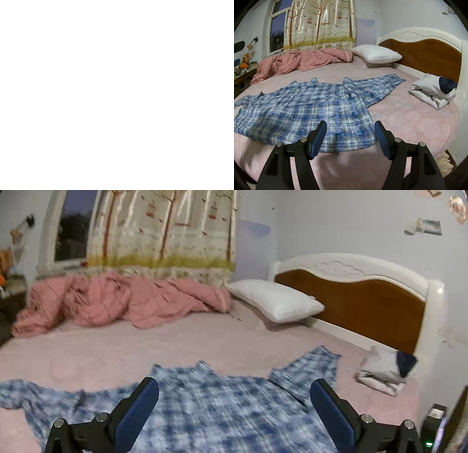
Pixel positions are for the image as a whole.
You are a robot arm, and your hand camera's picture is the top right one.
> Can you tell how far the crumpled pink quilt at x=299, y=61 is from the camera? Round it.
94 cm
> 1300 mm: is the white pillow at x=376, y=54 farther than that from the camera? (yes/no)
no
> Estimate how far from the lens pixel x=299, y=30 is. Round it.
89 cm
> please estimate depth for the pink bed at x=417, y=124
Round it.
18 cm
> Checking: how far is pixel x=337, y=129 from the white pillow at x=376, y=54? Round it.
79 cm
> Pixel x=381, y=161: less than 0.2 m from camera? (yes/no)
yes
